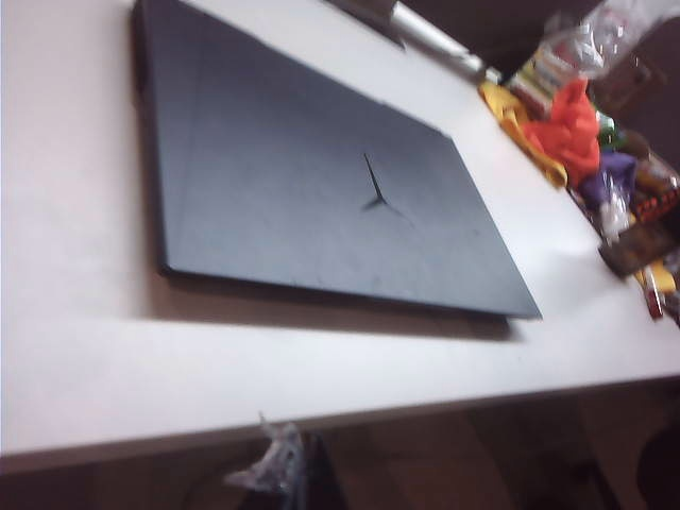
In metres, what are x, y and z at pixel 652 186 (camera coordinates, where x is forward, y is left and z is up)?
(0.966, -0.605, 0.139)

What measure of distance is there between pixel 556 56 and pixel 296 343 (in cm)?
88.1

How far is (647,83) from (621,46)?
0.10m

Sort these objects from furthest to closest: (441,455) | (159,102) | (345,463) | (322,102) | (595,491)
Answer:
1. (595,491)
2. (441,455)
3. (345,463)
4. (322,102)
5. (159,102)

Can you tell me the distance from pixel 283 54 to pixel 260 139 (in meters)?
0.13

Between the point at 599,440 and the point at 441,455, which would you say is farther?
the point at 599,440

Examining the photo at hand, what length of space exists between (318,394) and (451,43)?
883 millimetres

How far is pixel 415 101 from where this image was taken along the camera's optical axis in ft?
2.17

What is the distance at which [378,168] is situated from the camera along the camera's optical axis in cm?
41.8

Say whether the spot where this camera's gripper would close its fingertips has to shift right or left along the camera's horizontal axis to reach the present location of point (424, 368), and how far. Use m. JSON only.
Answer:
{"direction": "right", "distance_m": 0.062}

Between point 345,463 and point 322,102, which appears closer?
point 322,102

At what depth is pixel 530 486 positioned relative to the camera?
1580 millimetres

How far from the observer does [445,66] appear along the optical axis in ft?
2.86

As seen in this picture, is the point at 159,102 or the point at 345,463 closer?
the point at 159,102

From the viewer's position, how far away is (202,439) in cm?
21.9

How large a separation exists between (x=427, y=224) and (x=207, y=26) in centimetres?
23.5

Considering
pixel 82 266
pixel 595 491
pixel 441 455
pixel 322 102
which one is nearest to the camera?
pixel 82 266

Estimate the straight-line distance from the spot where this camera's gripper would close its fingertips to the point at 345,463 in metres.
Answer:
1.20

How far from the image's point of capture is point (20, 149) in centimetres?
24.1

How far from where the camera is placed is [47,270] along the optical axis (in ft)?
0.70

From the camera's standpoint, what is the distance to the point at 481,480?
1447 mm

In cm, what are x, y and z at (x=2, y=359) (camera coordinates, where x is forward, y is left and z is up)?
(18.4, 13.2, -3.9)

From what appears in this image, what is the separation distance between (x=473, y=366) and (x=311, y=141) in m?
0.22

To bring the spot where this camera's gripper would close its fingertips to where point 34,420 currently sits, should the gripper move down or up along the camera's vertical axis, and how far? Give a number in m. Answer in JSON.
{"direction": "down", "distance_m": 0.023}

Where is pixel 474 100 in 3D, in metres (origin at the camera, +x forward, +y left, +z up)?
(0.864, -0.224, 0.279)

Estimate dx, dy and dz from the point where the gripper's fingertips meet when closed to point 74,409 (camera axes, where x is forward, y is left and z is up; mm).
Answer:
(96, 98, -22)

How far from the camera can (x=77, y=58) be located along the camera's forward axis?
0.30 metres
